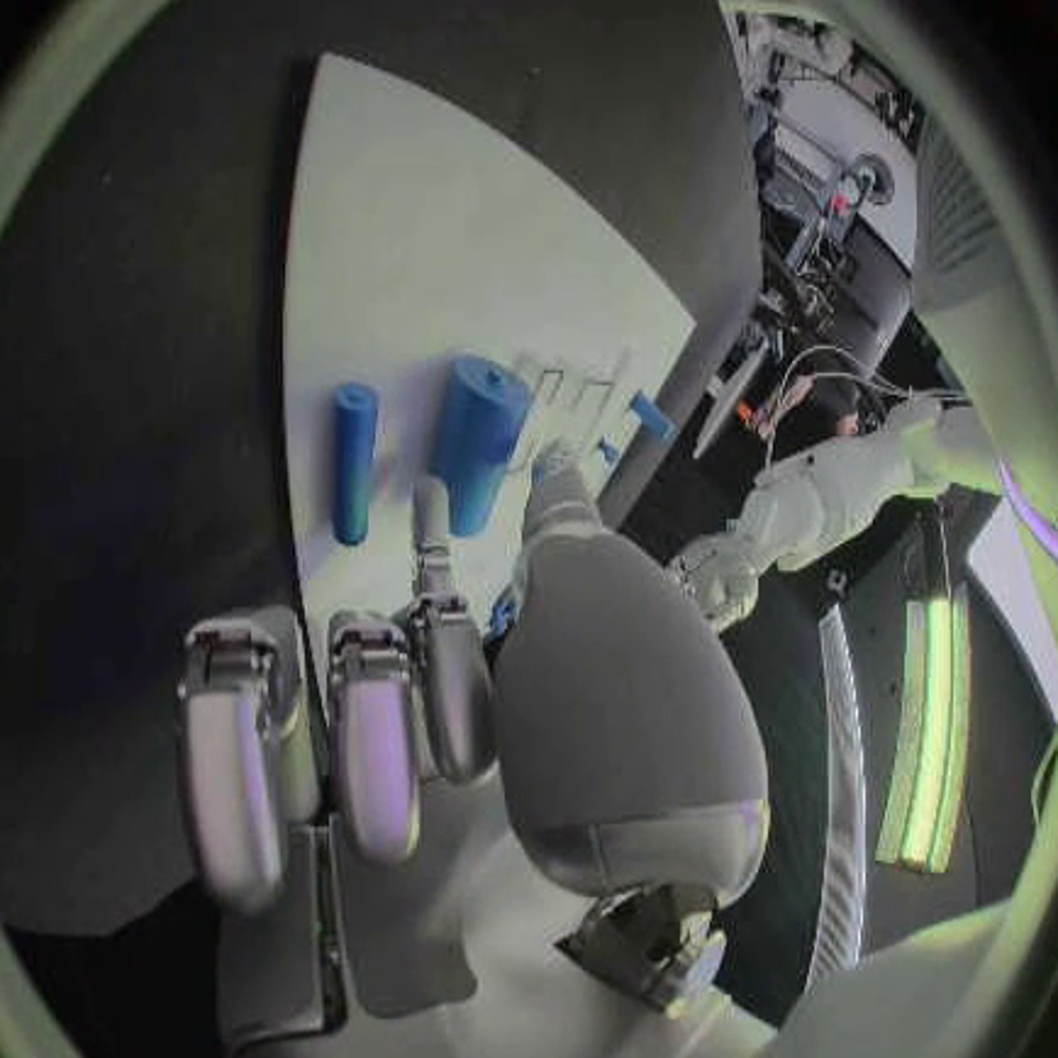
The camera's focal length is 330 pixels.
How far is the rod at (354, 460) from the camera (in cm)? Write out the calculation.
Actual size ≈ 4.8 cm
Edges: (354, 383), (354, 544)
Apparent size = 544 − 383 = 161 px
Depth = focal length × actual size / apparent size = 330 × 4.8 / 161 = 9.8 cm
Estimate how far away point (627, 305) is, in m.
0.178
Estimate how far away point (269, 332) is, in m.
0.070
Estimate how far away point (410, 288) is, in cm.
8.9
